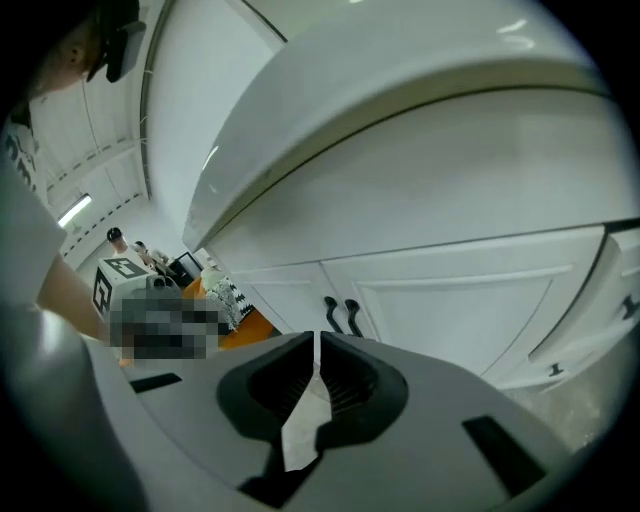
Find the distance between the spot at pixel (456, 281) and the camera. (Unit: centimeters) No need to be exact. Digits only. 10
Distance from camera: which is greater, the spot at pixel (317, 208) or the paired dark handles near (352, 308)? paired dark handles near (352, 308)
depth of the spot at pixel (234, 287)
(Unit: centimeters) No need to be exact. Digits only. 68
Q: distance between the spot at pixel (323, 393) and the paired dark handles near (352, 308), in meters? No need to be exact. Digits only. 0.67
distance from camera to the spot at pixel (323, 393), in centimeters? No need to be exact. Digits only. 55
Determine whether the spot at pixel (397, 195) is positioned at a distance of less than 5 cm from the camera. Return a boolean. false
